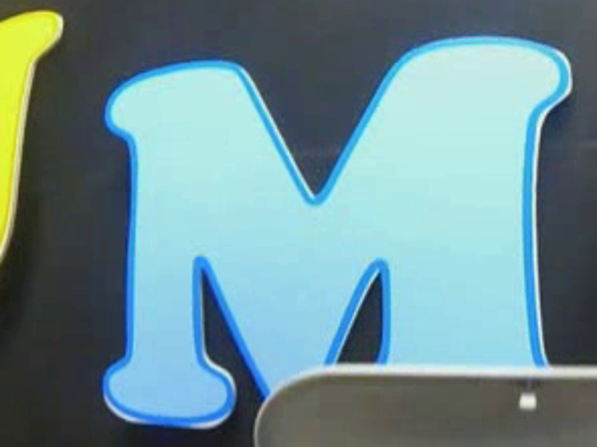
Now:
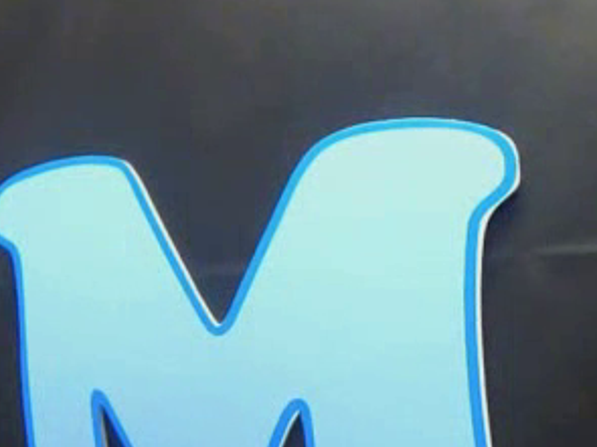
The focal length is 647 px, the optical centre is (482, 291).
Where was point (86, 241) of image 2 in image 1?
[200, 131]
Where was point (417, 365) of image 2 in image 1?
[482, 233]
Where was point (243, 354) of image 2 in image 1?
[335, 223]
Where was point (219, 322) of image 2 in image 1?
[316, 196]
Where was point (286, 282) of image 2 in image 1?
[375, 164]
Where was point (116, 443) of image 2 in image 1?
[212, 304]
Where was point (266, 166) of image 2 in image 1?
[359, 73]
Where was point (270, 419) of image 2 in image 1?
[353, 277]
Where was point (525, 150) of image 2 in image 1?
[577, 65]
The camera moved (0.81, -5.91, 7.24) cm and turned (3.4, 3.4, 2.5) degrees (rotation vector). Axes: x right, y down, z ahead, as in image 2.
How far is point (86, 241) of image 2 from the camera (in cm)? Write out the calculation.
In image 1: (200, 131)
Lens distortion: too large to triangulate
Depth ≈ 33.7 cm
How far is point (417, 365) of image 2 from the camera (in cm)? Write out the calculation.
In image 1: (482, 233)
Lens distortion: too large to triangulate
Depth ≈ 32.6 cm
